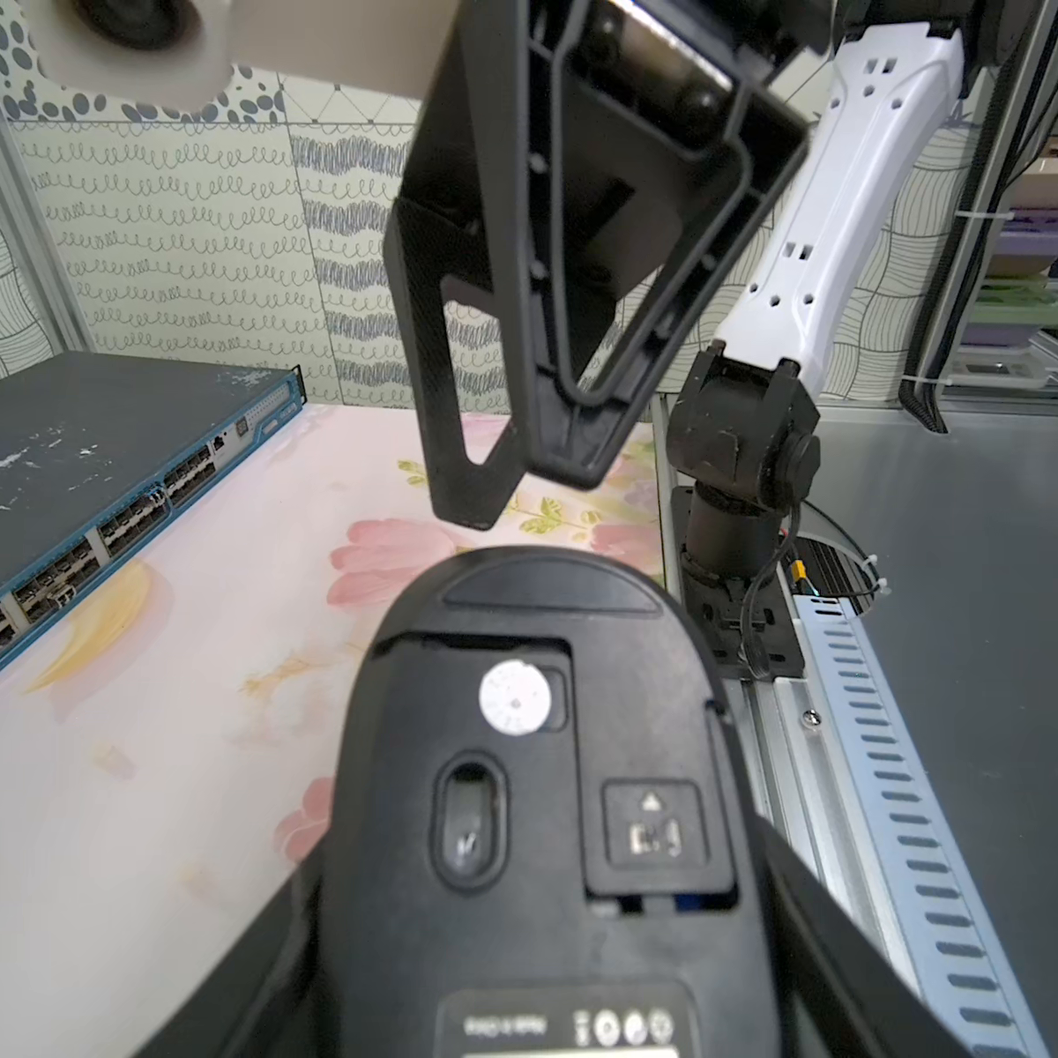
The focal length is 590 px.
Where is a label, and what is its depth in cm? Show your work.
Position in the image: (568, 1019)
Edges: (439, 1020), (690, 1020)
Size in pixels = 690 - 439 = 251 px
Actual size ≈ 2.6 cm
Distance = focal length × actual size / size in pixels = 590 × 2.6 / 251 = 6.1 cm
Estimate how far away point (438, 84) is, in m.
0.12
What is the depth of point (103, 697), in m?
0.36
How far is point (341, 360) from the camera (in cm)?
73.9
